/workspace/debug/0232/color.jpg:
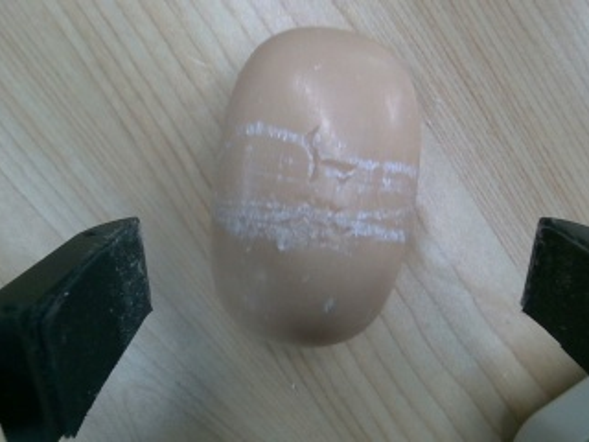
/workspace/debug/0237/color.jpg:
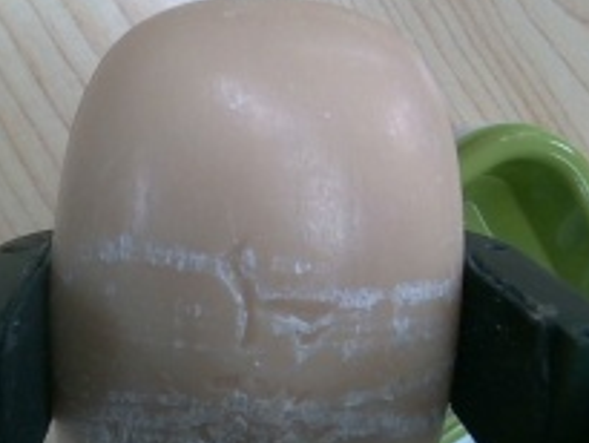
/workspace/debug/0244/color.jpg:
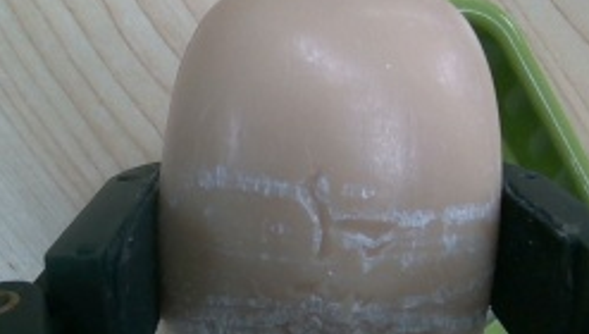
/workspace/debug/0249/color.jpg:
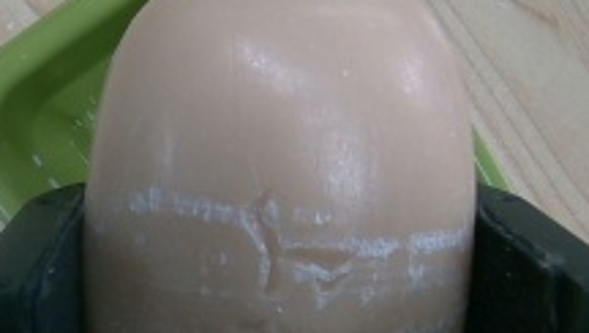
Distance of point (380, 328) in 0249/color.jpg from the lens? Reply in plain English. It's about 79 mm away.
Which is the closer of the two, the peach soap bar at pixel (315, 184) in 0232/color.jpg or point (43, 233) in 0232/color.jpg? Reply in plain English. The peach soap bar at pixel (315, 184) in 0232/color.jpg is closer.
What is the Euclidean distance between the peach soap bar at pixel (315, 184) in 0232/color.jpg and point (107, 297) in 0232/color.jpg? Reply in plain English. 54 mm or so.
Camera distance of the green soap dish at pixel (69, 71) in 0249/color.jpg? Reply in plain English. Around 129 mm.
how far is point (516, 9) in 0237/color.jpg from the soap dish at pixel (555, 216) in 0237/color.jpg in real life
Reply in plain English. Estimated: 61 mm.
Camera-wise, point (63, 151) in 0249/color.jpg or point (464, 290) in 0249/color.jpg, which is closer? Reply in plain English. It looks like point (464, 290) in 0249/color.jpg is nearer.
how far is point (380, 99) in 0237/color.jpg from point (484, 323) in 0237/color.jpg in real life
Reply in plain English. I get 33 mm.
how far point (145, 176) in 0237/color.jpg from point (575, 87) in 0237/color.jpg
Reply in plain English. Around 155 mm, point to point.
